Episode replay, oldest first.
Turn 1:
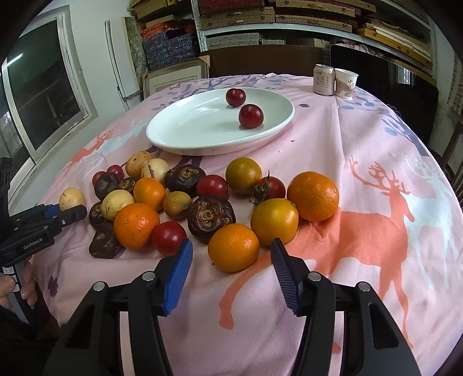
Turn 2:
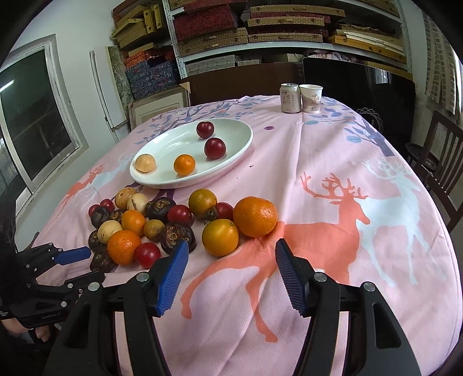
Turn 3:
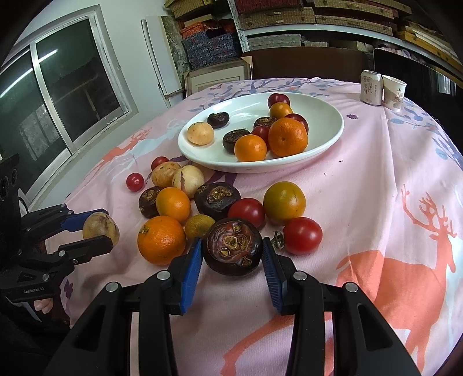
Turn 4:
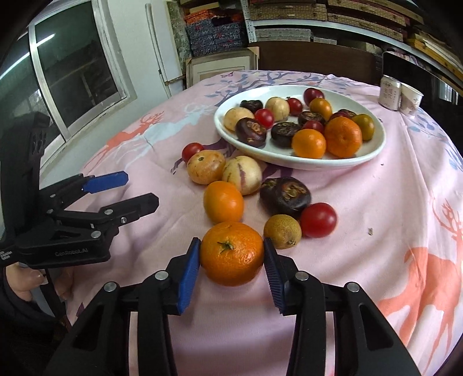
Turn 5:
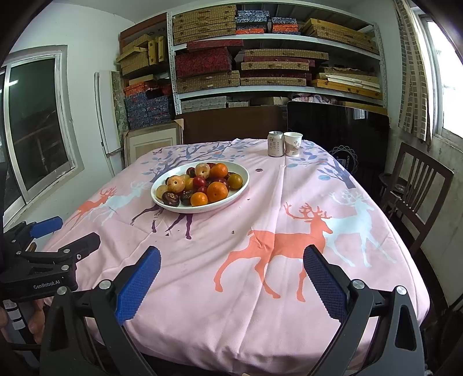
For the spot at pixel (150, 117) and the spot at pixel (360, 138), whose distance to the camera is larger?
spot at pixel (150, 117)
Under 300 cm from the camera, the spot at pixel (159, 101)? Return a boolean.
True
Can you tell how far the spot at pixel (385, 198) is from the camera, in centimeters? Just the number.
101.5
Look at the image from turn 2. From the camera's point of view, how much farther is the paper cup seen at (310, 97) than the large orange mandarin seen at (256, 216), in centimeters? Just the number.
25.3
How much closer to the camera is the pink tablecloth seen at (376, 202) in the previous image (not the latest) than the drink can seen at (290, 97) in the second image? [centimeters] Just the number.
30.7
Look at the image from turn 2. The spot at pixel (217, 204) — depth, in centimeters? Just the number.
20.4
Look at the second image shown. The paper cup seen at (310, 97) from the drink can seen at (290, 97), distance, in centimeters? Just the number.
6.3
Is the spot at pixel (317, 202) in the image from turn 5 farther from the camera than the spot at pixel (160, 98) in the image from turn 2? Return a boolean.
False
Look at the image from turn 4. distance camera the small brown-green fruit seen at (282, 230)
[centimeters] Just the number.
12.2
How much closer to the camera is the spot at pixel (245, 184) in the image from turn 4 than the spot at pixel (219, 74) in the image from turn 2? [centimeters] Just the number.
93.0
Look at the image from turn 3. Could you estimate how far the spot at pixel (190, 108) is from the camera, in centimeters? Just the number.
48.9
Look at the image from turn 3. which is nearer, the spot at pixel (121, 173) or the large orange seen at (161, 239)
large orange seen at (161, 239)
